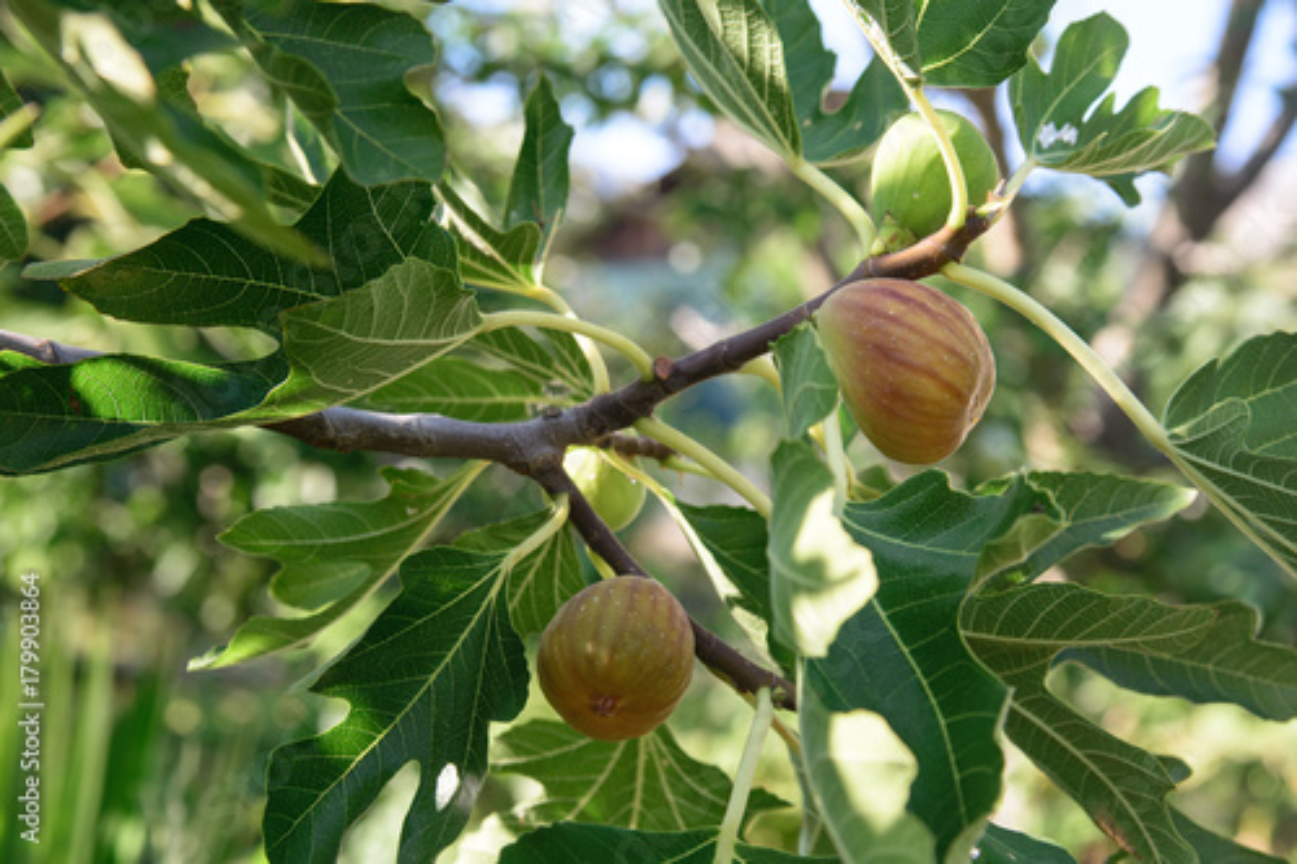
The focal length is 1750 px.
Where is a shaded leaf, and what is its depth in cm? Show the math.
Location: (927, 644)
Edges: (919, 476), (940, 854)
Span in the image = √((940 − 919)² + (854 − 476)²) = 379 px
Real span ≈ 8.8 cm
Distance from the camera = focal length × real span / span in the image = 1750 × 8.8 / 379 = 40.6 cm
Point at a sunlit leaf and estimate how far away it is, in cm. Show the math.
Location: (405, 714)
Edges: (307, 860), (501, 553)
Span in the image = √((501 − 307)² + (860 − 553)²) = 363 px
Real span ≈ 9.7 cm
Distance from the camera = focal length × real span / span in the image = 1750 × 9.7 / 363 = 46.8 cm
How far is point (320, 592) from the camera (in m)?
0.561
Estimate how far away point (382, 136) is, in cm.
39.7
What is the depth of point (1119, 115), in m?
0.513
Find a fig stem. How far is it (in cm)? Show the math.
Location: (1067, 346)
Edges: (950, 263), (1176, 457)
Span in the image = √((1176 − 950)² + (457 − 263)²) = 298 px
Real span ≈ 7.7 cm
Distance from the camera = focal length × real span / span in the image = 1750 × 7.7 / 298 = 45.2 cm
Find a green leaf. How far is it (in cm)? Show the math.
Location: (258, 271)
Edges: (29, 276), (439, 229)
Span in the image = √((439 − 29)² + (276 − 229)²) = 413 px
Real span ≈ 10.1 cm
Distance from the camera = focal length × real span / span in the image = 1750 × 10.1 / 413 = 42.8 cm
